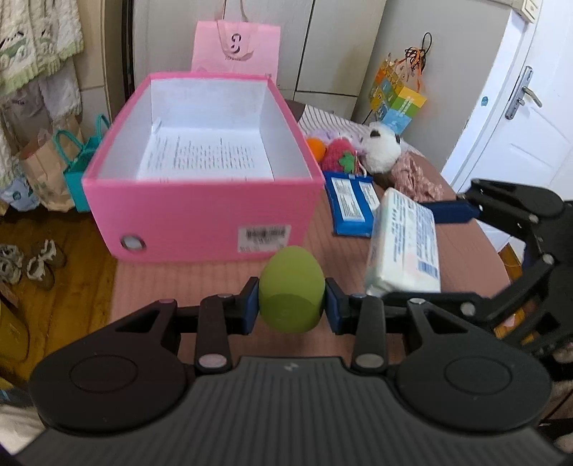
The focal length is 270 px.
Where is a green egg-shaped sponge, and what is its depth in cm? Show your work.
Position in the image: (291, 284)
Endpoints: (259, 289), (324, 289)
Span in the image = 324 − 259 = 65 px
True span ≈ 3.4 cm
Distance from the camera = focal length × true span / span in the image = 270 × 3.4 / 65 = 14.1 cm
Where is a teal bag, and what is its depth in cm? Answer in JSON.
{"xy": [76, 167], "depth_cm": 77.6}
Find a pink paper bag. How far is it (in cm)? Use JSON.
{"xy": [225, 47], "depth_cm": 78.6}
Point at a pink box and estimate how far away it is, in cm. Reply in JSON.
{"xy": [206, 169], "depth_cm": 36.9}
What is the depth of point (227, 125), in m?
0.446
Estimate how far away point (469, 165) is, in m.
0.786
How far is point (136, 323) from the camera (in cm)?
7.6
